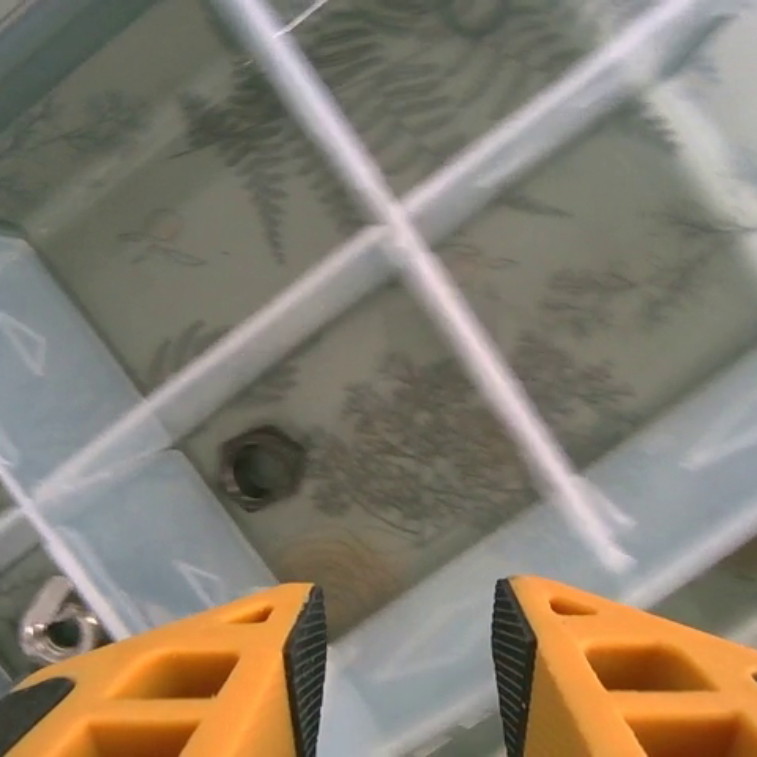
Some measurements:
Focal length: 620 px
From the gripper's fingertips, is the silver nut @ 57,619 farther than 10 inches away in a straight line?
No.

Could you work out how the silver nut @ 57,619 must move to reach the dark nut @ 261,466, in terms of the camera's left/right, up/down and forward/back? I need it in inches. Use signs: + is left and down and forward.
(-1.9, -1.5, 0.1)

